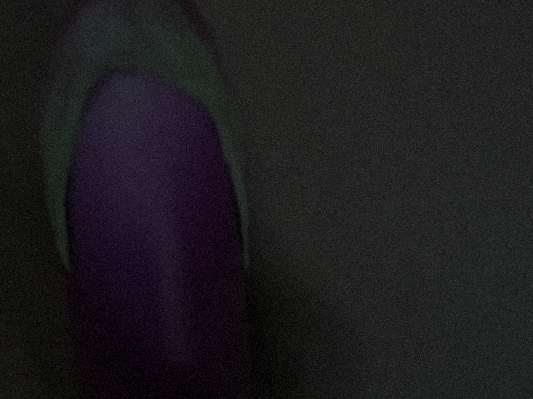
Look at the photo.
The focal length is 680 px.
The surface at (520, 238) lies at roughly sixteen centimetres from the camera.
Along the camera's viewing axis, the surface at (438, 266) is fifteen centimetres out.
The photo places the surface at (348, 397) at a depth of sixteen centimetres.
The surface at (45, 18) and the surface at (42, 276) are five centimetres apart.
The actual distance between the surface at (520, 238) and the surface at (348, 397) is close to five centimetres.
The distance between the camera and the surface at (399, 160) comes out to fifteen centimetres.
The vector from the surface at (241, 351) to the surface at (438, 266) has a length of five centimetres.
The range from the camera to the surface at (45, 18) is thirteen centimetres.
